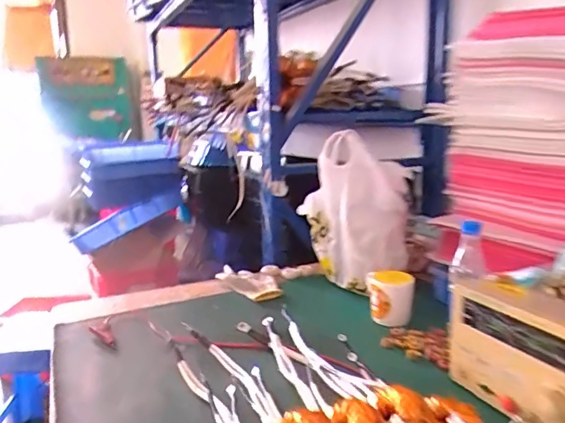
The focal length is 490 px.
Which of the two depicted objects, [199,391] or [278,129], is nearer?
[199,391]

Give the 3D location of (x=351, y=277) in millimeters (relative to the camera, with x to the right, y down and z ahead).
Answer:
(159, 152, 1135)

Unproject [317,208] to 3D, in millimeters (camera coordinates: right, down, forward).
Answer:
(84, -8, 1176)

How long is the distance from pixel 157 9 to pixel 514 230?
1.995m

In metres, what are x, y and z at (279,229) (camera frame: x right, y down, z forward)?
(-0.008, 0.053, 1.424)

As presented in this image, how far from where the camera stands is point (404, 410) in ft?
1.936

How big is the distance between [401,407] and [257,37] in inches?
40.87

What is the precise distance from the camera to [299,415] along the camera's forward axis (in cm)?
56.4

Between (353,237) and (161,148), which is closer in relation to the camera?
(353,237)

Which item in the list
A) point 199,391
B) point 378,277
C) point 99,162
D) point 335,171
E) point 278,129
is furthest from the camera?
point 99,162

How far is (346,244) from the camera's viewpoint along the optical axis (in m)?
1.117

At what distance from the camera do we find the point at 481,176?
1132mm

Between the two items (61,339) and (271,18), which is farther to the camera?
(271,18)

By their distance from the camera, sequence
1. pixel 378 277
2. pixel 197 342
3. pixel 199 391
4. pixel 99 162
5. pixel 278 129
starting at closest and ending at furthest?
pixel 199 391 → pixel 197 342 → pixel 378 277 → pixel 278 129 → pixel 99 162

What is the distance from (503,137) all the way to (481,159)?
0.270 ft

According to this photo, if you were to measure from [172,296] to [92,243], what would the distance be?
0.682m

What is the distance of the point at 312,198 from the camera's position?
3.872 feet

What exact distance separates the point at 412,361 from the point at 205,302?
0.493 meters

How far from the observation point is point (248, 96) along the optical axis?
55.26 inches

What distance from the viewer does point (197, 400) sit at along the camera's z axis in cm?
74.9

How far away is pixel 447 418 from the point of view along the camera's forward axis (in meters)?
0.611

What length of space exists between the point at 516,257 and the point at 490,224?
8.6 centimetres

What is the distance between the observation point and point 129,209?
1701 mm
